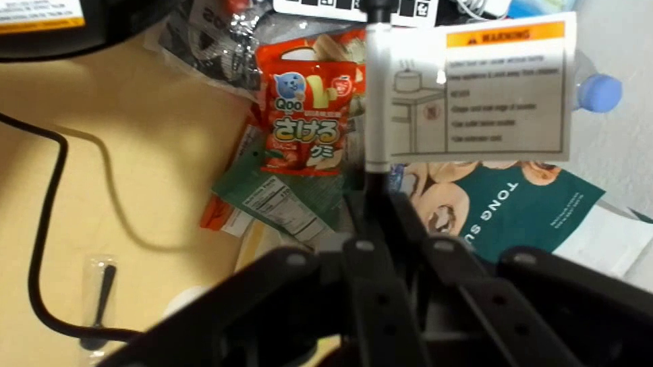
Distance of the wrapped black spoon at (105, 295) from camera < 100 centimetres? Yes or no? yes
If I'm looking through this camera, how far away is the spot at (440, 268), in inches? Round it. about 5 inches
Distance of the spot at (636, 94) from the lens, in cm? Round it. about 59 centimetres
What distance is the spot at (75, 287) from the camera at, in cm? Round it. about 62 centimetres
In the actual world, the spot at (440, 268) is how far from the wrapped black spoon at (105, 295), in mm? about 620 millimetres
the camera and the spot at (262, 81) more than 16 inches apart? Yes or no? yes
